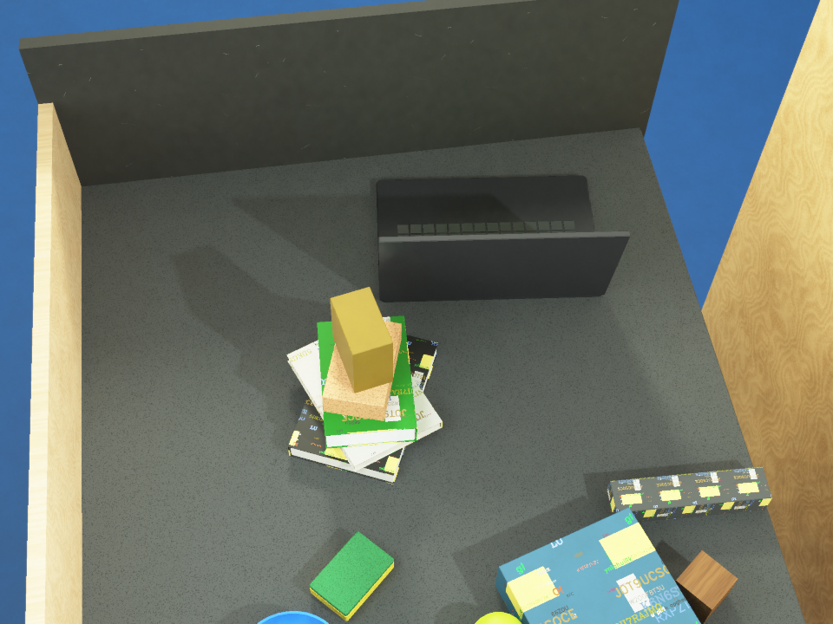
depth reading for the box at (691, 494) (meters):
1.5
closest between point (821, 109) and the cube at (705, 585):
cube at (705, 585)
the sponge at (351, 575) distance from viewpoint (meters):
1.5
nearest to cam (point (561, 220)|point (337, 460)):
point (337, 460)
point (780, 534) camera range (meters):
2.2
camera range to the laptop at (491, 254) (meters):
1.6
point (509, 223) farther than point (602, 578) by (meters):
0.4
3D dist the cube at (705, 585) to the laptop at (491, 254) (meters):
0.5
